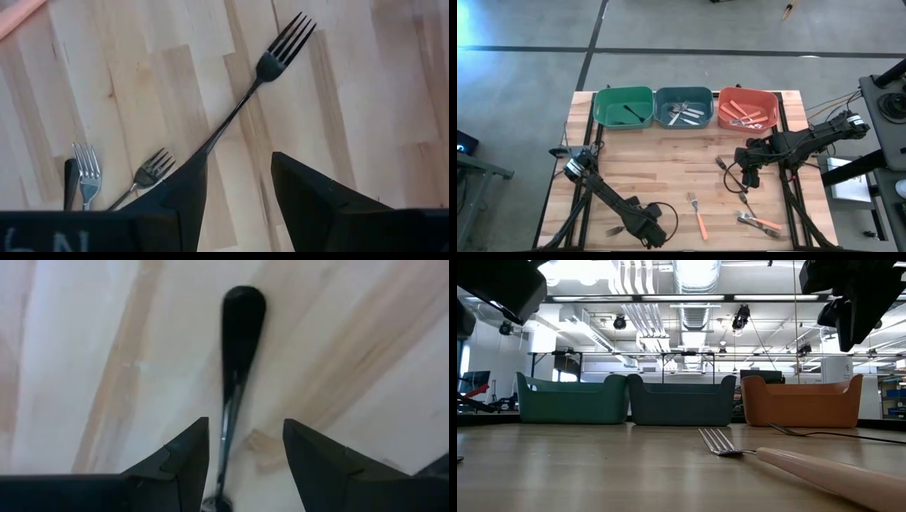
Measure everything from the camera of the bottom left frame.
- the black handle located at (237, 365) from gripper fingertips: 3.1 cm
